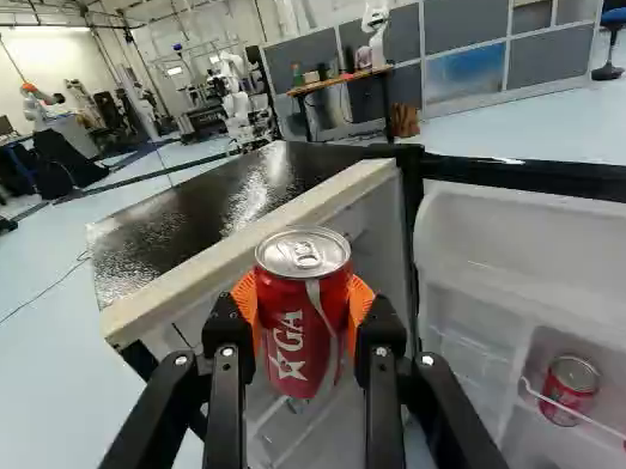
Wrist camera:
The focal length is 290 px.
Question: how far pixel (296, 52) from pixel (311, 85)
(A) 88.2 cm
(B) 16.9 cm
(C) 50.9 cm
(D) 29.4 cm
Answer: (C)

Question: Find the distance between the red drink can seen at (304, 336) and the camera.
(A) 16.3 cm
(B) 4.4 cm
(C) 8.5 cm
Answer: (A)

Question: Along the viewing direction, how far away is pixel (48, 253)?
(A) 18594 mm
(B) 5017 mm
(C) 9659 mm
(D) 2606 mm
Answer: (D)

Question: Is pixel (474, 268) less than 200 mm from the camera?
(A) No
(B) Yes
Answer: (A)

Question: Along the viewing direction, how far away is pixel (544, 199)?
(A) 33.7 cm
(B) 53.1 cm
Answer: (A)

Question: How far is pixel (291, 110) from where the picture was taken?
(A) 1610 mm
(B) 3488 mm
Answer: (B)

